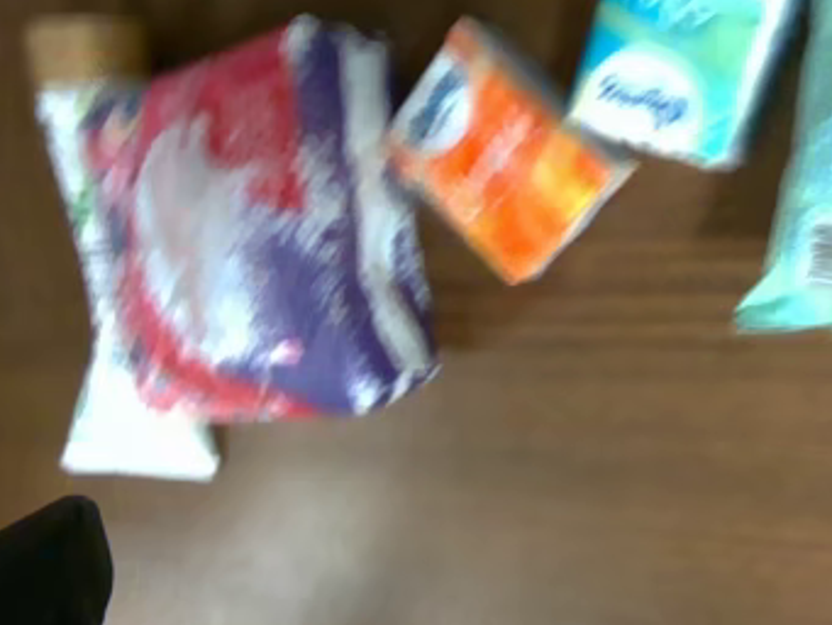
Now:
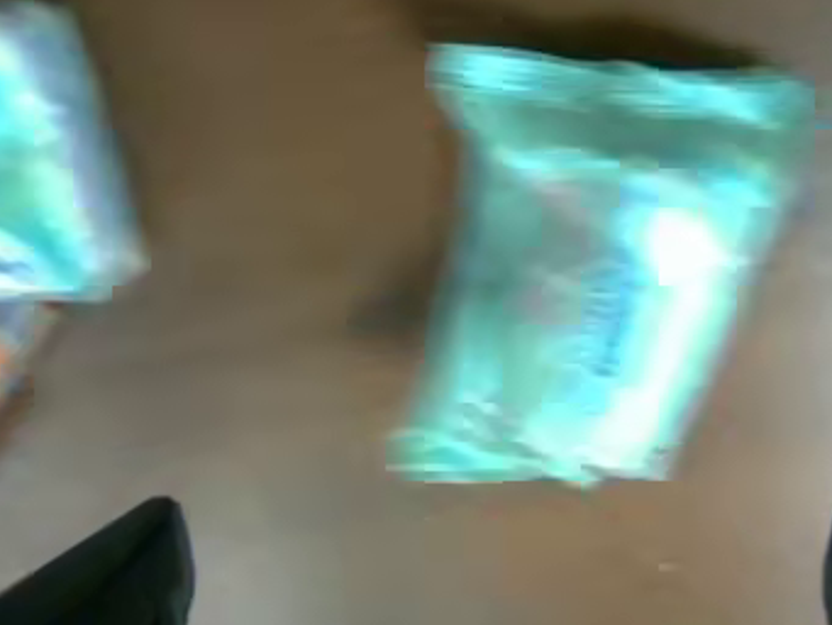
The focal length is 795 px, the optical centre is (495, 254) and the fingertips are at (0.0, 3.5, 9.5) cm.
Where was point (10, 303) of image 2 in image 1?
[624, 149]
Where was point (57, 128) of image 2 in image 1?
[783, 2]
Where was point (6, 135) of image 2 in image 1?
out of view
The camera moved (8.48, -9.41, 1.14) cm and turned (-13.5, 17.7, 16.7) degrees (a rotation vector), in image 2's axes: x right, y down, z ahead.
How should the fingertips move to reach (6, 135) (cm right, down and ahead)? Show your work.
Same point in image 1: out of view, so can't triangulate
Estimated depth ≈ 19.0 cm
Right of the camera = (x - centre x) × depth / focal length = (6 - 495) × 19.0 / 795 = -11.7 cm
Down from the camera = (y - centre y) × depth / focal length = (135 - 254) × 19.0 / 795 = -2.8 cm
From the fingertips = (right, down, depth) - fingertips = (-11.7, -2.8, 19.0) - (0.0, 3.5, 9.5) = (-11.7, -6.3, 9.5) cm
If I closed now, would that point be between the fingertips? no
